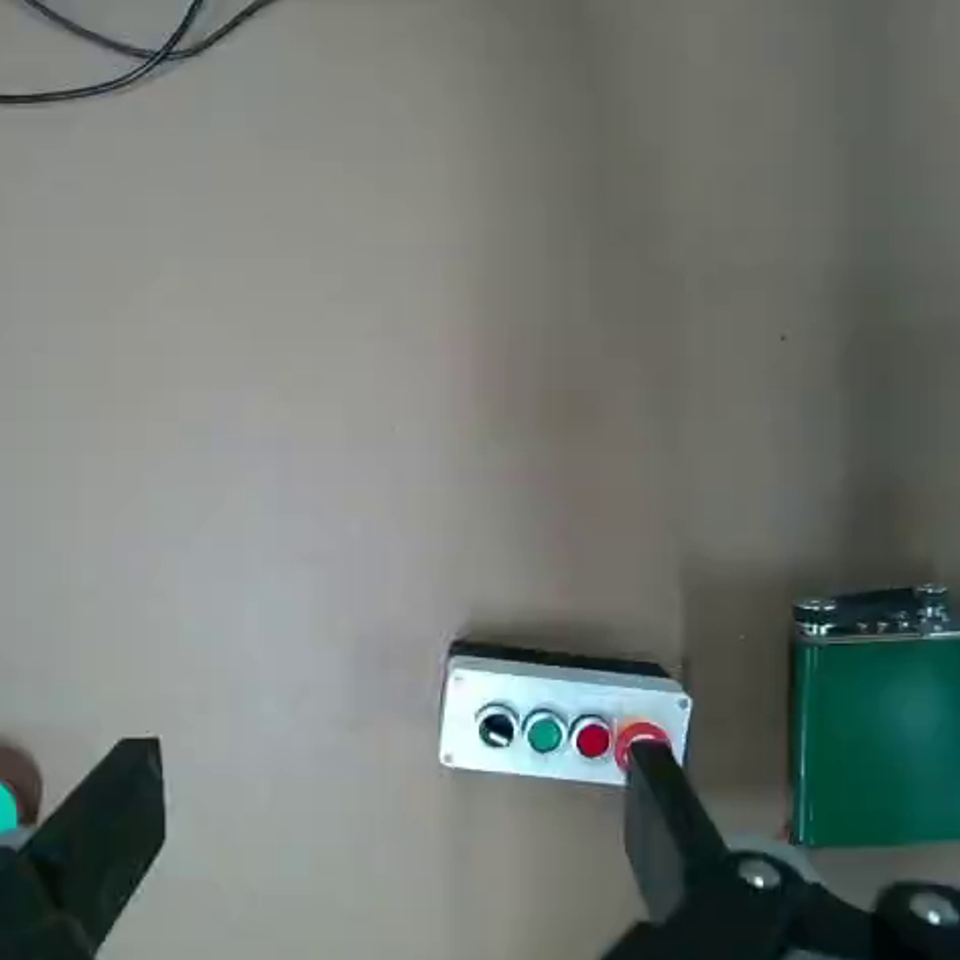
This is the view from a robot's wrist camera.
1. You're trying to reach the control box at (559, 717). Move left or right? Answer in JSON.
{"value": "right"}
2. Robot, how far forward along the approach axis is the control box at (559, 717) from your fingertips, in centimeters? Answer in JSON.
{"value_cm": 36.9}
